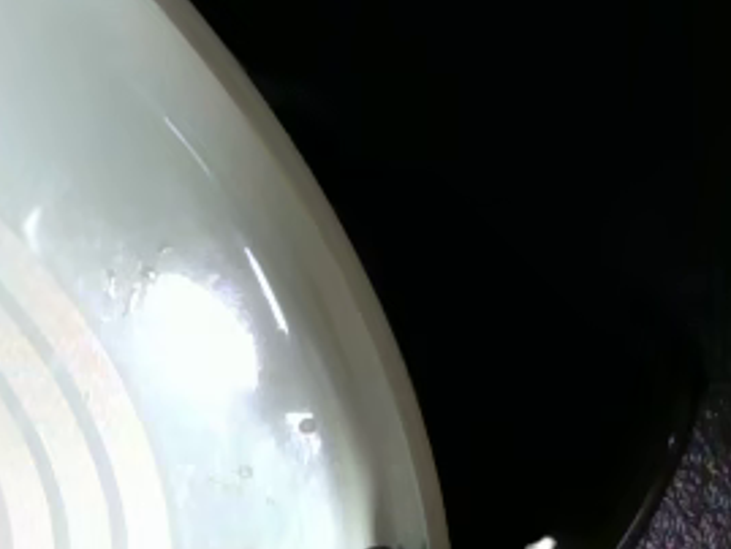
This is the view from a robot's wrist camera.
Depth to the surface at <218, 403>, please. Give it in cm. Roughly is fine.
~9 cm
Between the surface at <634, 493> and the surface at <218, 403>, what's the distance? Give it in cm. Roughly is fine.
~4 cm
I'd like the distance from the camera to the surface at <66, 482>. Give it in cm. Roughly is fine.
~10 cm
